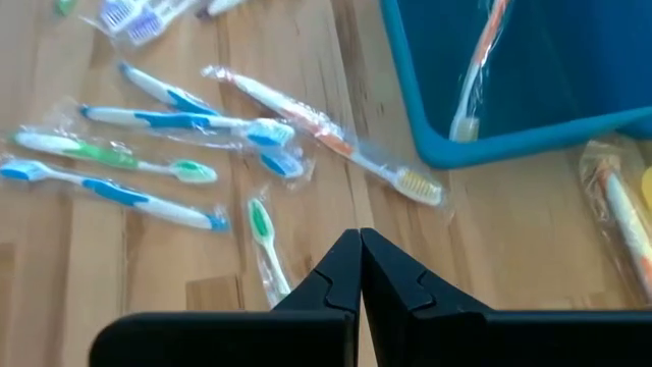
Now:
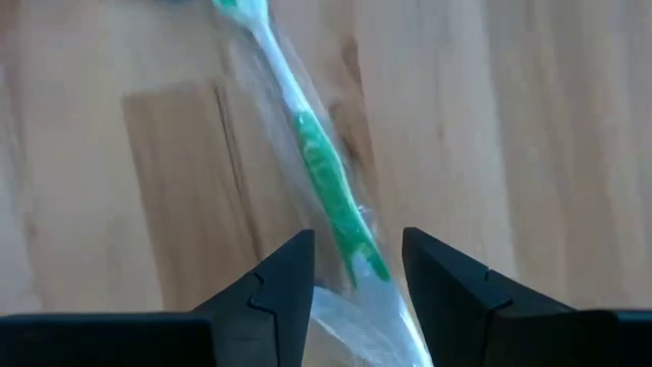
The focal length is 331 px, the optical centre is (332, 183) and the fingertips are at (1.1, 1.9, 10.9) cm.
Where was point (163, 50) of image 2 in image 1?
[213, 258]
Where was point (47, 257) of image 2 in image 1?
out of view
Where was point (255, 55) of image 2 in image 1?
[264, 262]
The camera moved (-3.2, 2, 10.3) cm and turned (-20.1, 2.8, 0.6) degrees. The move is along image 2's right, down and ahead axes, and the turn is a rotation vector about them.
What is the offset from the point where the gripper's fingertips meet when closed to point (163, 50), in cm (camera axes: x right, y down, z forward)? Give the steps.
Same point in image 1: (213, 258)
Lens distortion: small
Corrected for the turn = (213, 258) rotated by (20.1, -2.8, -0.6) degrees = (197, 142)
Shift in y = 142 - 50 = 92 px
Pixels from centre = 142 - 183 = -41 px
Depth = (focal length · move down - pixels from centre · move ahead) / shift = (331 · 2 - (-41) · 10.3) / 92 = (662 - (-422.3)) / 92 = 1084.3 / 92 = 11.8 cm
Right of the camera = (x - centre x) · depth / focal length = (163 - 332) · 11.8 / 331 = -6.0 cm
Down from the camera = (y - centre y) · depth / focal length = (50 - 183) · 11.8 / 331 = -4.7 cm
Offset = (right, down, depth) - fingertips = (-6.0, -4.7, 11.8) - (1.1, 1.9, 10.9) = (-7.1, -6.6, 0.9) cm
If I closed now, would that point be between the fingertips? no
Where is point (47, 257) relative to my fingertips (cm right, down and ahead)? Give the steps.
Same point in image 1: out of view, so can't triangulate
Depth by eye ≈ 12.3 cm
Right of the camera ≈ -10.8 cm
Down from the camera ≈ 2.8 cm
Offset = (right, down, depth) - fingertips = (-10.8, 2.8, 12.3) - (1.1, 1.9, 10.9) = (-11.9, 0.9, 1.4) cm
If I closed now, would that point be between the fingertips? no
